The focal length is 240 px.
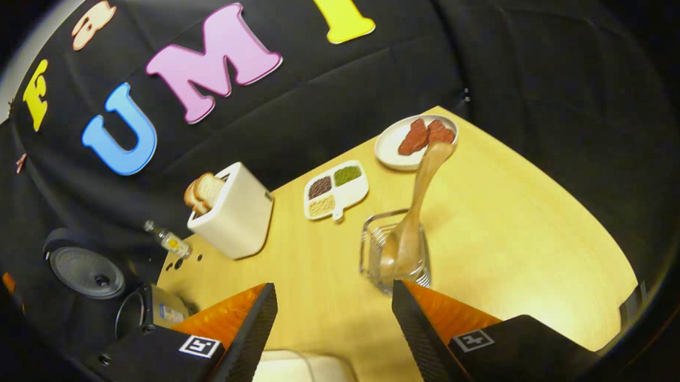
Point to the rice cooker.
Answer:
(92, 273)

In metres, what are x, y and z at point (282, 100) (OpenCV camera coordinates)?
(-0.171, -0.310, 0.651)

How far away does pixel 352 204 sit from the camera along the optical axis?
0.487 meters

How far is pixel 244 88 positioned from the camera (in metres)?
0.599

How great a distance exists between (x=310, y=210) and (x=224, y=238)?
0.210 metres

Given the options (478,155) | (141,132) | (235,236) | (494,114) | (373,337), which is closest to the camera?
(373,337)

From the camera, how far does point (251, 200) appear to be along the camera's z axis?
0.550 meters

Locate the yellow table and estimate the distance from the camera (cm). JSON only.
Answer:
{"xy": [521, 237], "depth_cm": 25.0}

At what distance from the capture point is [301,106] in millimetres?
676

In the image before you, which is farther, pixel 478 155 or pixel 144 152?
pixel 144 152

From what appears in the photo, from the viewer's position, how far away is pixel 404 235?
0.774 ft

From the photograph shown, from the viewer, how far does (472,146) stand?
0.416 meters

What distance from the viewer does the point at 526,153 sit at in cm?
68.4

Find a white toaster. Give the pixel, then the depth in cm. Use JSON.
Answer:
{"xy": [232, 210], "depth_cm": 47.1}

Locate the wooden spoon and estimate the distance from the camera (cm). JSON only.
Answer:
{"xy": [422, 192], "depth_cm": 22.0}

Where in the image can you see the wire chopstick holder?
(376, 254)

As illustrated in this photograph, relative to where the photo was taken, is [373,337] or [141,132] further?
[141,132]

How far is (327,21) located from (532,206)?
0.730 metres

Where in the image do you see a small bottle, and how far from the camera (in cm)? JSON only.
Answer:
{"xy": [169, 241], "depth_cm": 60.5}

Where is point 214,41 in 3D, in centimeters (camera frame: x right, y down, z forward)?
(-36.0, -48.9, 48.1)

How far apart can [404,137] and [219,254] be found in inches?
24.20

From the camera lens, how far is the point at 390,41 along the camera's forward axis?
1.988 feet

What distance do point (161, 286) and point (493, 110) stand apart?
1.431 metres
